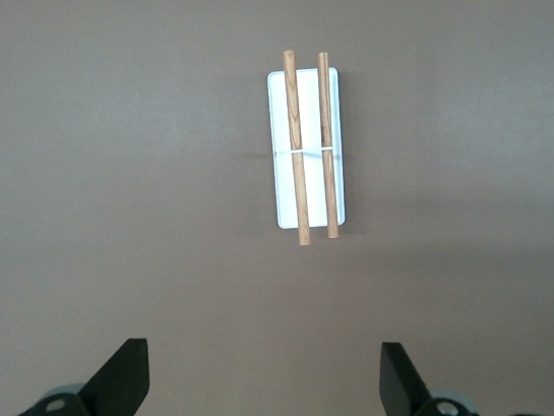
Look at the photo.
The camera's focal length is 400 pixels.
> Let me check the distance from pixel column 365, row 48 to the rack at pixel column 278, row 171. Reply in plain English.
About 227 millimeters apart.
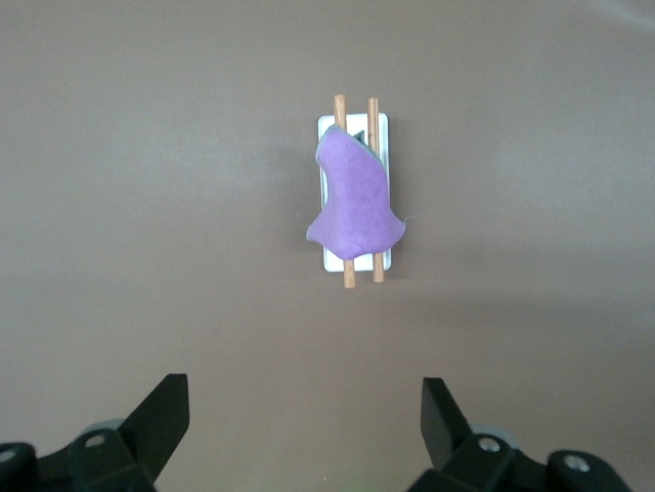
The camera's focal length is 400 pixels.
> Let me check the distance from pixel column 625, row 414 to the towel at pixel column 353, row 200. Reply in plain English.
About 585 millimeters apart.
